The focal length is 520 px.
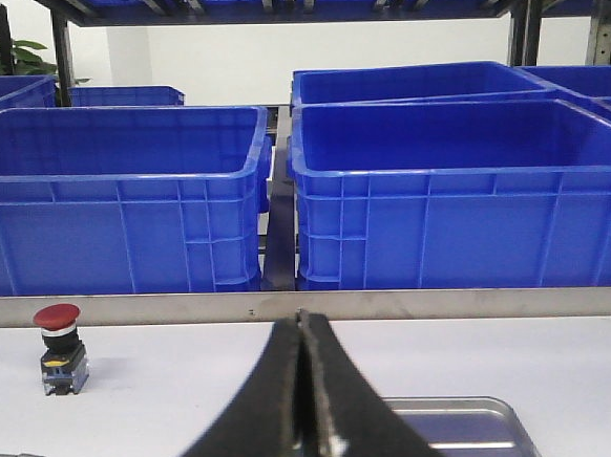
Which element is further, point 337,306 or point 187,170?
point 187,170

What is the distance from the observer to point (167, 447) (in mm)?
409

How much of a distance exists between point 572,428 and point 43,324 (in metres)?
0.448

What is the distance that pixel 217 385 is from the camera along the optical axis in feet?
1.584

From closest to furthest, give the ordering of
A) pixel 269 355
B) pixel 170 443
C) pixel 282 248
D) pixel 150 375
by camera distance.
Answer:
pixel 269 355
pixel 170 443
pixel 150 375
pixel 282 248

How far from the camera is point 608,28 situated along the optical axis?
1.408 m

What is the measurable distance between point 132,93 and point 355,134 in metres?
1.570

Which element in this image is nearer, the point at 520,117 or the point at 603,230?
the point at 603,230

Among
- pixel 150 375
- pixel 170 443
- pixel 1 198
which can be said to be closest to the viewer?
pixel 170 443

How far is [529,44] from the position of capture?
202.4cm

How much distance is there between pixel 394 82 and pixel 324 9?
1213 mm

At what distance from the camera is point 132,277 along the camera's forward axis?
586mm

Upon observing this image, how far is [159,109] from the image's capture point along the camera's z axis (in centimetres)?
80.1

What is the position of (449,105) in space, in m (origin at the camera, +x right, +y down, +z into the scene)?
(0.222, -0.190, 0.800)

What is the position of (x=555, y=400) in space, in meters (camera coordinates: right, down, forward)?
(0.215, 0.148, 0.459)

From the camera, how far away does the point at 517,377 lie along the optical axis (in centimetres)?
49.1

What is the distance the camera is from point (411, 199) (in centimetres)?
54.9

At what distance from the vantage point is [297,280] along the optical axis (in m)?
0.622

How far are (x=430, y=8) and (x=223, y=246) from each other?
1.970 meters

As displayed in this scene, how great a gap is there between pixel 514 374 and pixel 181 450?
1.010 ft

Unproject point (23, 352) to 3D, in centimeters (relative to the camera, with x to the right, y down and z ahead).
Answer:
(-29.4, 13.0, 54.0)

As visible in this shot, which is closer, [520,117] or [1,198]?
[1,198]
